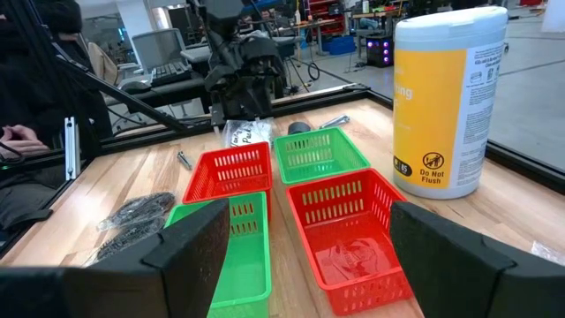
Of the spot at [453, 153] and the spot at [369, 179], the spot at [453, 153] is higher.
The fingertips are 0.180 meters off the table.
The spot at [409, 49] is 0.189 meters above the table.
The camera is 0.248 meters above the table.
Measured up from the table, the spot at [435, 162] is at 0.058 meters.
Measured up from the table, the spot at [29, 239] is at 0.000 meters.
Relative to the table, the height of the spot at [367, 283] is 0.045 meters.
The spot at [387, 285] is 0.035 meters above the table.
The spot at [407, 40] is 0.198 meters above the table.
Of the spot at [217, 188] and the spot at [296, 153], the spot at [296, 153] is higher.
